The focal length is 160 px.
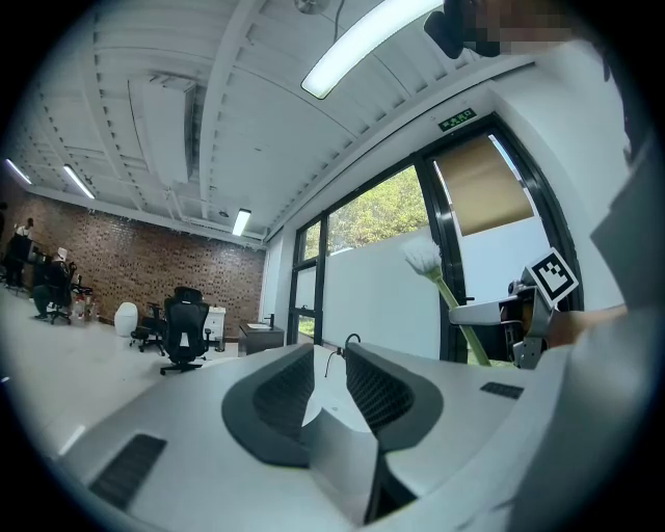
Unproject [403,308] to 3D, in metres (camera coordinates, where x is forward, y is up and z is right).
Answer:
(1.476, -0.461, 0.695)

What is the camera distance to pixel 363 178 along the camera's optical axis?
84.45 inches

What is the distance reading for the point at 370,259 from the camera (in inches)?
76.87

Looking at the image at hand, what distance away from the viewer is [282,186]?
9.130ft

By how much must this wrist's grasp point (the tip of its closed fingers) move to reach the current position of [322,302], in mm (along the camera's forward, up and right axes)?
(2375, -601, -198)

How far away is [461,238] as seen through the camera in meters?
1.15

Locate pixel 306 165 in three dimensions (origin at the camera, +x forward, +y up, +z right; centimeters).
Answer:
(231.9, 158.2, -46.4)

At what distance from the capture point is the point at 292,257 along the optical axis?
3.62m

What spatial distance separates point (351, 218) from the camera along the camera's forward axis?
94.80 inches

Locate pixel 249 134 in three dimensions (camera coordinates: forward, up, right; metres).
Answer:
(1.686, 1.792, -1.182)

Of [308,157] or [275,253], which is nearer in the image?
[308,157]

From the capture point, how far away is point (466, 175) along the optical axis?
45.34 inches

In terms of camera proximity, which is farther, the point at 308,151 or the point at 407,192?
the point at 308,151

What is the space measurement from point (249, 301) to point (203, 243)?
85.26 inches

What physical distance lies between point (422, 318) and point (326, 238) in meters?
2.00

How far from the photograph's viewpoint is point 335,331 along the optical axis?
2128 millimetres

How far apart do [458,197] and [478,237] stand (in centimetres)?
43.6

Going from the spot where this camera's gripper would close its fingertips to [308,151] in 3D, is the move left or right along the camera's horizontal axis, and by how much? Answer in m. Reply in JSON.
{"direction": "left", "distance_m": 0.401}

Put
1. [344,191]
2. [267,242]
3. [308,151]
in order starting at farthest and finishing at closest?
[267,242] → [344,191] → [308,151]

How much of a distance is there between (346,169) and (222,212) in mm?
2645

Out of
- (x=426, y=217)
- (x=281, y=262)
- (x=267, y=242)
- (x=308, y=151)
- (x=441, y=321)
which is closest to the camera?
(x=441, y=321)

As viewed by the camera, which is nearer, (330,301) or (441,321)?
(441,321)

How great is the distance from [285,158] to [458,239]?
2.56 meters

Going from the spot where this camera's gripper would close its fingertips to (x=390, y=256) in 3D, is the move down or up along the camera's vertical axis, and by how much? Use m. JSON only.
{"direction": "up", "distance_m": 0.125}

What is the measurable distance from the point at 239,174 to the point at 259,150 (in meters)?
0.71

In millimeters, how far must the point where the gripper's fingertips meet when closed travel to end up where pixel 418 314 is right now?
1529

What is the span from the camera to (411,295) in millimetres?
1439
